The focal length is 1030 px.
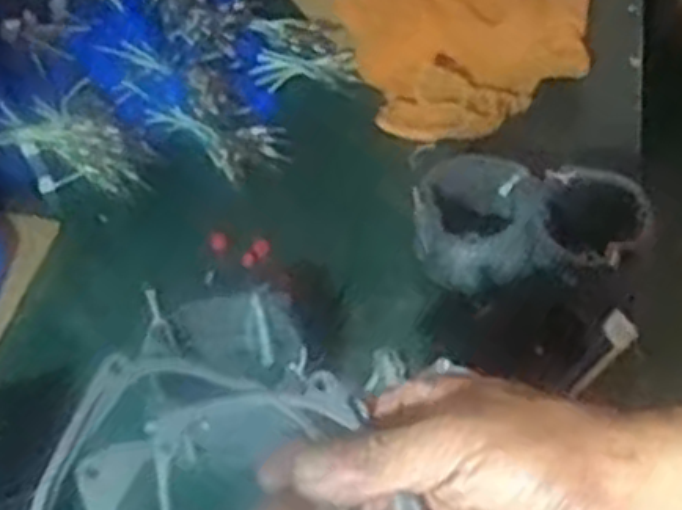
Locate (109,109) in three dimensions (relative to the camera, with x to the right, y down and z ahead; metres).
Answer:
(-0.221, -0.141, 1.022)

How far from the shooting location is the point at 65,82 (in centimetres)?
103.5

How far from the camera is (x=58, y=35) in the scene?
1063 millimetres

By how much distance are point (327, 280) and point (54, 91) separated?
0.331 m

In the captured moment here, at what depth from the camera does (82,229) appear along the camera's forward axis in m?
1.016

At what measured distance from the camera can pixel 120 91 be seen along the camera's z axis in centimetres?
103.4

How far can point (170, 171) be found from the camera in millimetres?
1000

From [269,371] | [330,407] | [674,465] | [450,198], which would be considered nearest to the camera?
[674,465]

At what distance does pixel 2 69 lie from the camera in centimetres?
103.2

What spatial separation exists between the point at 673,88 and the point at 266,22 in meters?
1.089

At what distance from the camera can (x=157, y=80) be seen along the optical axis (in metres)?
1.039

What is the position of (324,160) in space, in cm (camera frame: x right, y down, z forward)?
(-1.5, -9.2, 100.8)

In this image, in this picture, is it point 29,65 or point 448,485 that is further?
point 29,65

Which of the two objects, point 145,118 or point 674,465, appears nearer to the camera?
point 674,465

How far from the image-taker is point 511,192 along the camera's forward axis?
2.938 feet

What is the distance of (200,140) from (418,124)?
0.211 m

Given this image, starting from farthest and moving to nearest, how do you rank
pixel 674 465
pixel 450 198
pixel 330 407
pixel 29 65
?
pixel 29 65 → pixel 450 198 → pixel 330 407 → pixel 674 465

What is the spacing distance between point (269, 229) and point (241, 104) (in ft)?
0.489

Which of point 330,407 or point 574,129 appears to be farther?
point 574,129

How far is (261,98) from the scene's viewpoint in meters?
1.045

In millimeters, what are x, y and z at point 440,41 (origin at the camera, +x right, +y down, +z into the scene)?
(101, -218, 1040)

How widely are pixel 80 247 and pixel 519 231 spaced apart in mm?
424

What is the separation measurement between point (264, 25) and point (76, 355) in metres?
0.383
